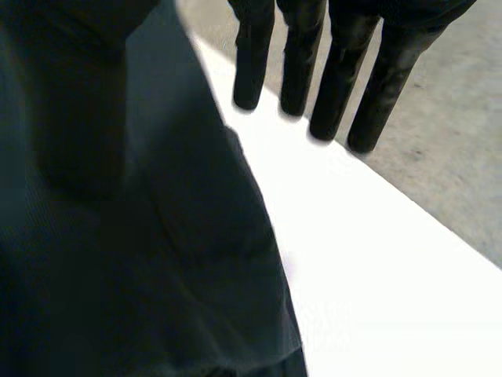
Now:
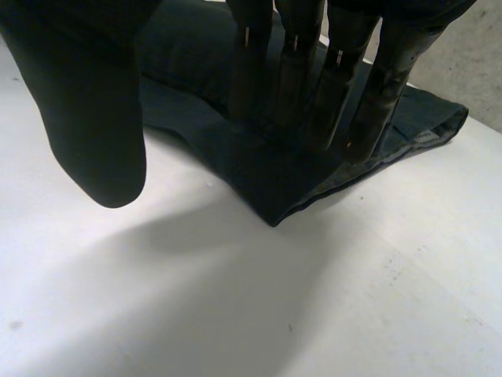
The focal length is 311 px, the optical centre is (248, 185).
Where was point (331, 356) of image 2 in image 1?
out of view
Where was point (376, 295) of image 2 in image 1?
out of view
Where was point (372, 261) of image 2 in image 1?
out of view
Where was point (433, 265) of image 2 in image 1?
out of view
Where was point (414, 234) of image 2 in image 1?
out of view
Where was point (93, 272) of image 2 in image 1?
out of view
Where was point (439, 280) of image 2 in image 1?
out of view
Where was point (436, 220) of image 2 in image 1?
out of view
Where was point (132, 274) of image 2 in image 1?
out of view
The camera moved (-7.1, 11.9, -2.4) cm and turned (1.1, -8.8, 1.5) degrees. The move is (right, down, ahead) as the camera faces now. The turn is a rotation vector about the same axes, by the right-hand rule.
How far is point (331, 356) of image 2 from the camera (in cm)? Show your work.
Match in image 1: out of view, so can't triangulate
Estimated depth: about 12.6 cm
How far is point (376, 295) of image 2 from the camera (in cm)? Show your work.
Match in image 1: out of view, so can't triangulate
Estimated depth: about 15.8 cm
